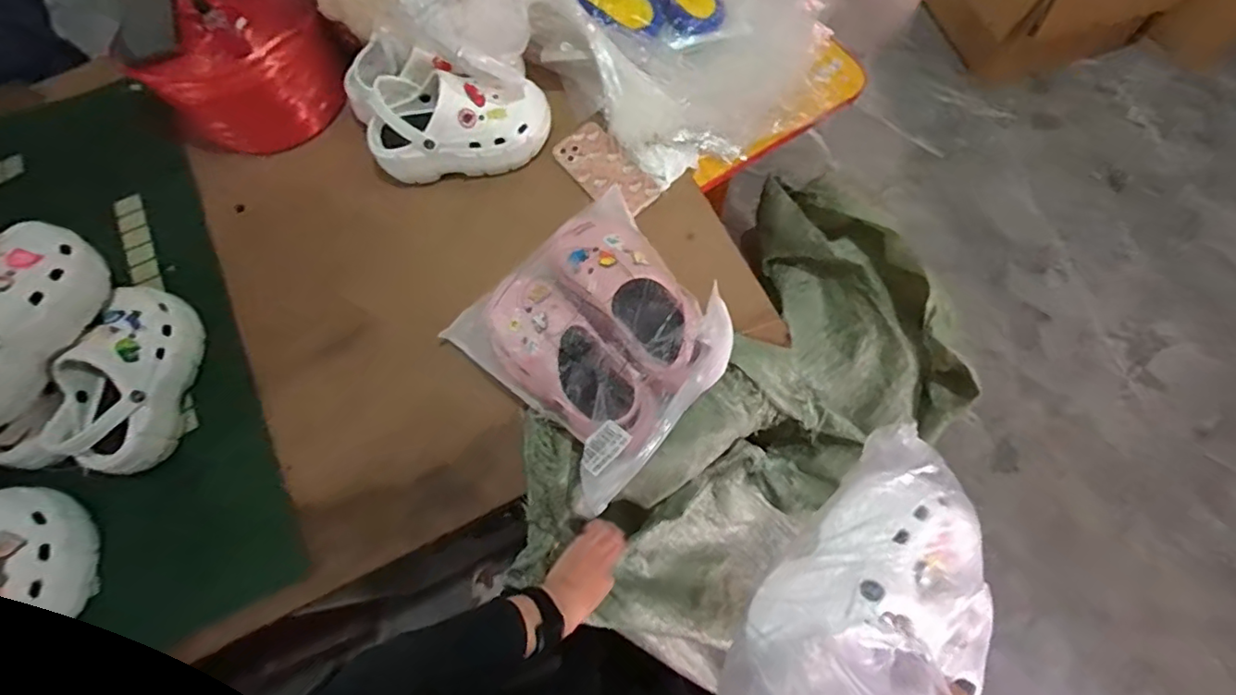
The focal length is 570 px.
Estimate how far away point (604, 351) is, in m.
0.617
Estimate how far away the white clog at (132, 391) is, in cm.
71.3
